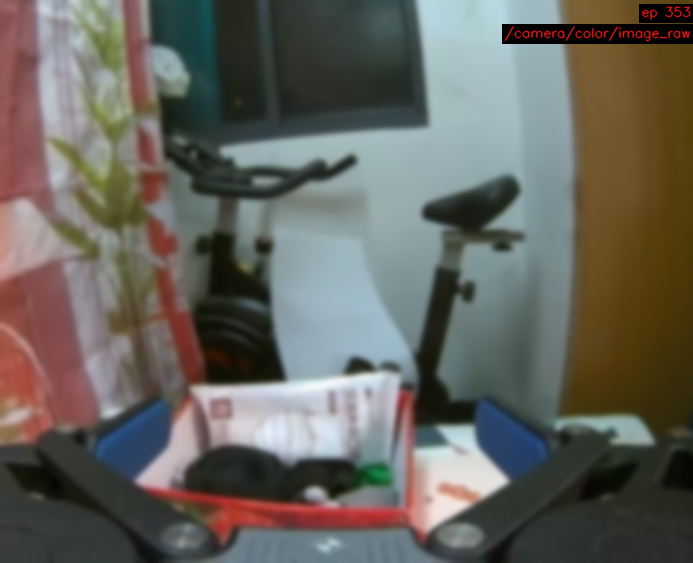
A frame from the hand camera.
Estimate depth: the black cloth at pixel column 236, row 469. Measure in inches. 21 inches
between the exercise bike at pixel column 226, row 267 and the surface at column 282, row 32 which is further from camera the surface at column 282, row 32
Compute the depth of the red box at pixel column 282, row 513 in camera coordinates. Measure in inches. 16 inches
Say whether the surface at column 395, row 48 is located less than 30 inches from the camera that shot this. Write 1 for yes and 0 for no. 0
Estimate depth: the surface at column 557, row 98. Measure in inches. 32 inches
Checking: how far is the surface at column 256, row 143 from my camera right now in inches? 55 inches
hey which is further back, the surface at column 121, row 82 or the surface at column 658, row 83 the surface at column 121, row 82
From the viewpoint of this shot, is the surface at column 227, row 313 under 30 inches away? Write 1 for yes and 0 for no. 0
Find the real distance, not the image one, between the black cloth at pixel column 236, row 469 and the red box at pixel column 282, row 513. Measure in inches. 6 inches
